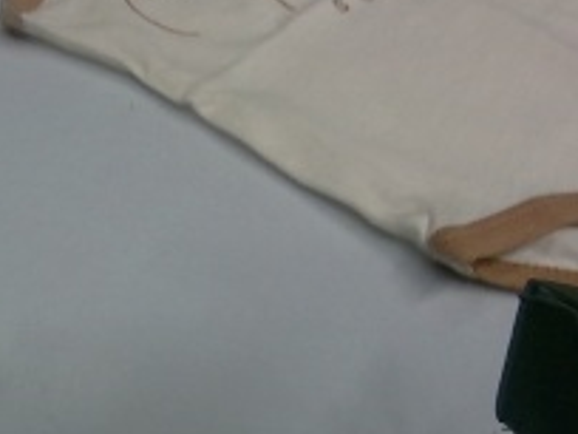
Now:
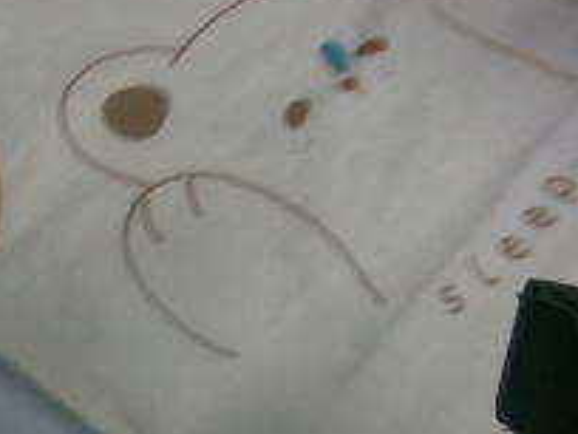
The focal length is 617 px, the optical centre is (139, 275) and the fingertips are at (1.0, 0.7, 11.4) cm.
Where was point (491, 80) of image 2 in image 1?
out of view
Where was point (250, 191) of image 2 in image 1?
out of view
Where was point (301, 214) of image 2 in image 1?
out of view
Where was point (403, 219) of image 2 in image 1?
out of view
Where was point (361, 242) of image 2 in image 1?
out of view
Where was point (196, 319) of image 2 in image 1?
[172, 23]
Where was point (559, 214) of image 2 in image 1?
out of view
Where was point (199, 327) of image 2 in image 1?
[174, 26]
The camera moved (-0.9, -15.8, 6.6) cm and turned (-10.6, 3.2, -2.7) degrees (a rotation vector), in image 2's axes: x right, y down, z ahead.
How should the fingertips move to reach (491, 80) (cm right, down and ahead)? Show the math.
Match in image 1: out of view, so can't triangulate
Depth by eye ≈ 20.5 cm
Right of the camera = (x - centre x) · depth / focal length = (491 - 139) · 20.5 / 617 = 11.7 cm
Down from the camera = (y - centre y) · depth / focal length = (80 - 275) · 20.5 / 617 = -6.5 cm
Offset = (right, down, depth) - fingertips = (11.7, -6.5, 20.5) - (1.0, 0.7, 11.4) = (10.7, -7.2, 9.1) cm
Would closing now pinch that exact spot? no
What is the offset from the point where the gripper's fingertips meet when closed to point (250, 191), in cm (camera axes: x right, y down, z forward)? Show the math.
Match in image 1: out of view, so can't triangulate
Depth by eye ≈ 18.1 cm
Right of the camera = (x - centre x) · depth / focal length = (250 - 139) · 18.1 / 617 = 3.3 cm
Down from the camera = (y - centre y) · depth / focal length = (191 - 275) · 18.1 / 617 = -2.5 cm
Offset = (right, down, depth) - fingertips = (3.3, -2.5, 18.1) - (1.0, 0.7, 11.4) = (2.3, -3.2, 6.7) cm
Would closing now pinch that exact spot? no
